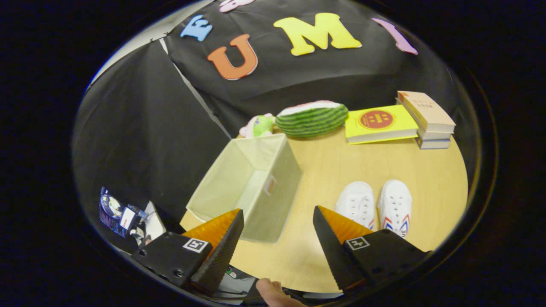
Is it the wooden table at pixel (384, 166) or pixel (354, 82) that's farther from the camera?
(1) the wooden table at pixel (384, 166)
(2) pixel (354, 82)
(2) pixel (354, 82)

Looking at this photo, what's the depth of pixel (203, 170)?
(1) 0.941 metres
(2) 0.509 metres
(1) 0.941 metres

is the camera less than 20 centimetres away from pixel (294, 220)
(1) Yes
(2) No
(2) No

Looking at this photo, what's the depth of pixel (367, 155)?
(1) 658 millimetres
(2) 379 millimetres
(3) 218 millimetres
(2) 379 millimetres

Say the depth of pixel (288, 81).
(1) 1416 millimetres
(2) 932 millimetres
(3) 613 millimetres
(3) 613 millimetres

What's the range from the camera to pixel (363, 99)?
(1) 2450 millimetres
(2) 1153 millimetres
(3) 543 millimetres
(3) 543 millimetres

